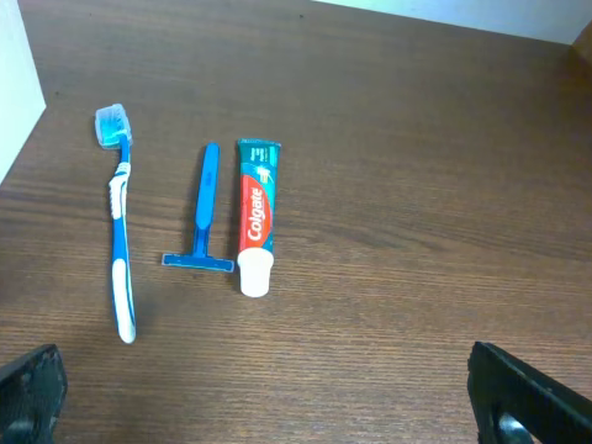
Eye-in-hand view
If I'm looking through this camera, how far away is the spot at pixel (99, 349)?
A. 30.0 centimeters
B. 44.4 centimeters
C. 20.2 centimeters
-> C
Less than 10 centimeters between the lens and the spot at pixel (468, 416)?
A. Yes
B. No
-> B
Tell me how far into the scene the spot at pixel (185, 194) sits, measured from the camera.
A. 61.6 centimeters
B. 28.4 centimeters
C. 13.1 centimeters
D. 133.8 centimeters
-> B
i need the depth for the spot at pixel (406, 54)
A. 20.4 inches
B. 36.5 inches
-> A
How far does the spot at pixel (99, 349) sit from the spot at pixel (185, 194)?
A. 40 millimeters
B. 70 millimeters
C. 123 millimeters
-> C
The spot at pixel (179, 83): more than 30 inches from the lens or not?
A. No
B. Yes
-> A
